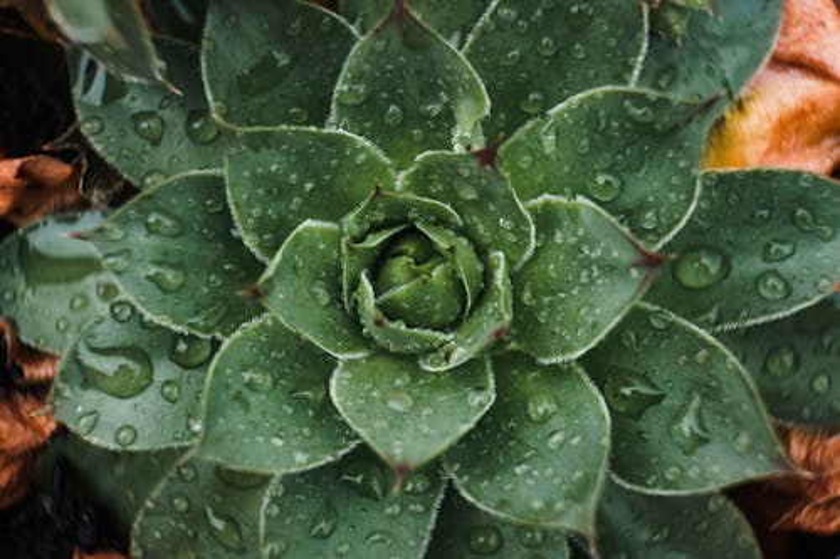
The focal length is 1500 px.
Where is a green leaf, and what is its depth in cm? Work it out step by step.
Location: (615, 156)
Endpoints: (501, 148), (696, 163)
Apparent span = √((696 − 501)² + (163 − 148)²) = 196 px
Physical span ≈ 1.9 cm
Distance = focal length × physical span / apparent span = 1500 × 1.9 / 196 = 14.5 cm
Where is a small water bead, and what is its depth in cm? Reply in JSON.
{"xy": [701, 267], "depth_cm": 14.9}
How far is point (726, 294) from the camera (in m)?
0.147
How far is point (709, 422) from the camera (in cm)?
14.1
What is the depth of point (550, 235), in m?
0.142
